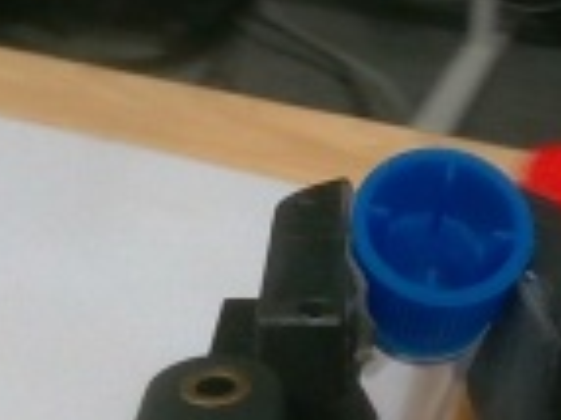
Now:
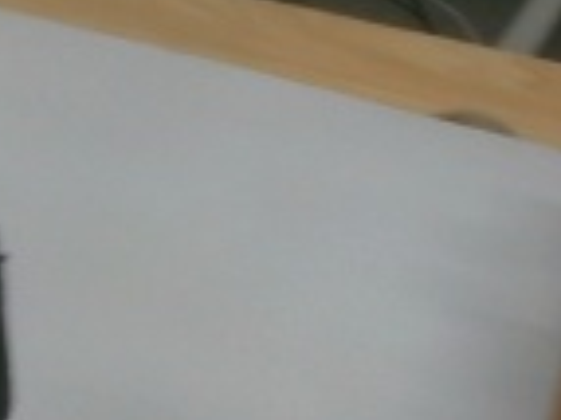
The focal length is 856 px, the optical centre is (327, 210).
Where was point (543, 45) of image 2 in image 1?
[466, 108]
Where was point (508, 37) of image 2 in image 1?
[431, 102]
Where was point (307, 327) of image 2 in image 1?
hidden
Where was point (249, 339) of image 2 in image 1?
hidden
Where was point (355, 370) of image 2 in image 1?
out of view
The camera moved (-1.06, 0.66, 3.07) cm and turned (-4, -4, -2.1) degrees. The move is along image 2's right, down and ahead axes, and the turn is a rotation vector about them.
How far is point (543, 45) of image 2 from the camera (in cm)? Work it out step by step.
Same point in image 1: (466, 108)
Lens distortion: small
Corrected for the turn = (466, 108) rotated by (4, 4, 2.1) degrees = (535, 51)
Shift in x = 535 - 543 = -8 px, too small to triangulate
Depth ~ 157.8 cm
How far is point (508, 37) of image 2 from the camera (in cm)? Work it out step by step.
Same point in image 1: (431, 102)
Lens distortion: small
Corrected for the turn = (431, 102) rotated by (4, 4, 2.1) degrees = (499, 44)
Shift in x = 499 - 508 = -9 px, too small to triangulate
Depth ~ 158.4 cm
